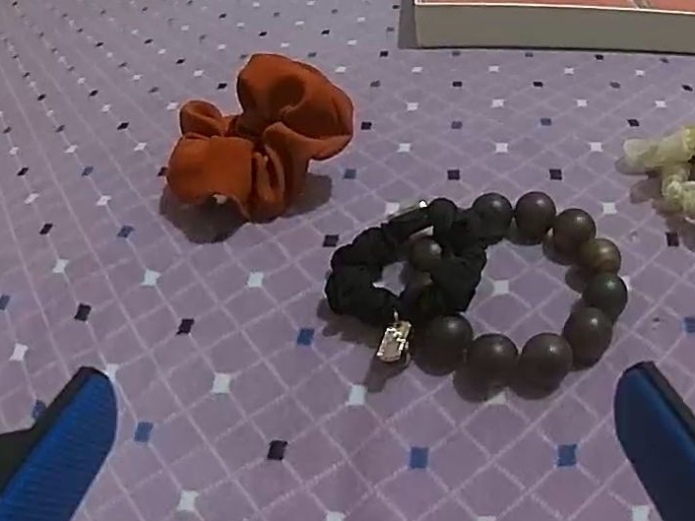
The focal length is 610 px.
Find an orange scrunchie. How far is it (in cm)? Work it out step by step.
Position in the image: (253, 159)
Opposite edges: (192, 203), (316, 70)
Size in the image = √((316 - 192)² + (203 - 70)²) = 182 px
Actual size ≈ 8.5 cm
Depth = focal length · actual size / size in the image = 610 · 8.5 / 182 = 28.5 cm
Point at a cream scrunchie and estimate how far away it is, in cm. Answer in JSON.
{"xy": [674, 154], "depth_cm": 26.8}
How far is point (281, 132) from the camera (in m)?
0.277
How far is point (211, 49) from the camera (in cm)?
47.3
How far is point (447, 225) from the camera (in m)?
0.242
